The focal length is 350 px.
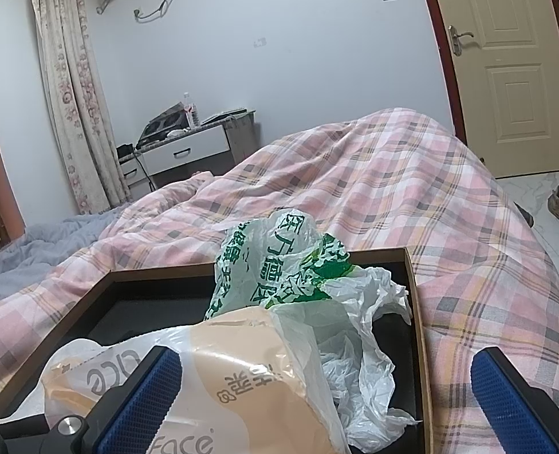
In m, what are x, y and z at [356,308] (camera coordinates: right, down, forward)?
(0.043, 0.046, 0.193)

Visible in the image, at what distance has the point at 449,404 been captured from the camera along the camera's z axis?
6.73 inches

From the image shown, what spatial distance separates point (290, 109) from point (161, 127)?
867 mm

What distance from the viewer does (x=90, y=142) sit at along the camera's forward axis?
6.372ft

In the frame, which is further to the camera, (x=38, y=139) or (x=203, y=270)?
(x=38, y=139)

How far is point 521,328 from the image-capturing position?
208 mm

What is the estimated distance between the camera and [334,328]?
0.644ft

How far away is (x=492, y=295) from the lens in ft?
0.80

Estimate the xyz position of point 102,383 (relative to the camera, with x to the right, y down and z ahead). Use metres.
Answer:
(-0.081, 0.067, 0.132)

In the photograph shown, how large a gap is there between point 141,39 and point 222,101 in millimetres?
859

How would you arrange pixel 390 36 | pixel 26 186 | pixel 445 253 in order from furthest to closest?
pixel 390 36
pixel 26 186
pixel 445 253

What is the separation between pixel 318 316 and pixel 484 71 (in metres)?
2.23

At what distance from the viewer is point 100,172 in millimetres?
1999

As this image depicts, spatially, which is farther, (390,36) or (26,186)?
(390,36)

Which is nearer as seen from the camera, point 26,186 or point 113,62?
point 26,186

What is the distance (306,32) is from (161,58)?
1052mm

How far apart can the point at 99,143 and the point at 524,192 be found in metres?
2.59

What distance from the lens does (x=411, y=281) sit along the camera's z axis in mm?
255

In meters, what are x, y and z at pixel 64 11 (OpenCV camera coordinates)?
(-1.438, -1.403, 1.660)

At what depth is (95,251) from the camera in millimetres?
407

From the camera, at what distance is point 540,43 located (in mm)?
1559

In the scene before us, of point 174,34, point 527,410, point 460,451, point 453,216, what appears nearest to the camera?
point 527,410

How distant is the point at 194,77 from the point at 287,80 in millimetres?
662
